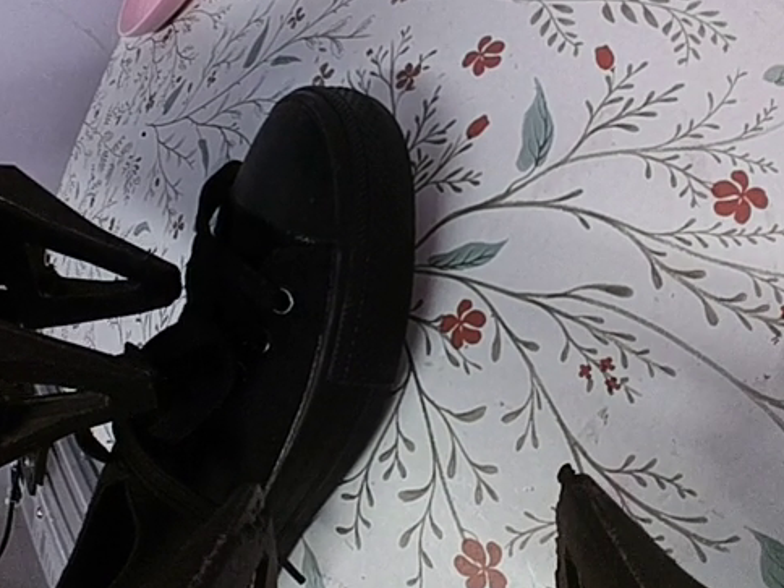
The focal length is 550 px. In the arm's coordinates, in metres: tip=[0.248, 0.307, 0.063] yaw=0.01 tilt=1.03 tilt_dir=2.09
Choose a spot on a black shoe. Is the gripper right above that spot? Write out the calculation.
Black shoe: pixel (277, 365)
Where the gripper would land: (548, 482)
Offset right in the image ≈ -0.071 m
Offset up in the image ≈ 0.037 m
Image right, in the arm's axes = (cos(yaw), sin(yaw)) = (cos(0.01), sin(0.01)) = (1.000, 0.010)
Image up, in the arm's axes = (-sin(yaw), cos(yaw)) = (-0.010, 1.000)
Move = offset right × image right + offset up × image up = -0.071 × (1.000, 0.010) + 0.037 × (-0.010, 1.000) = (-0.071, 0.036) m
Target = tip + move = (0.248, 0.307) + (-0.071, 0.036) = (0.177, 0.343) m
Length of the move = √((-0.071)² + 0.036²) = 0.080 m
Lined up (within 0.02 m)? 0.080 ≥ 0.02, so no
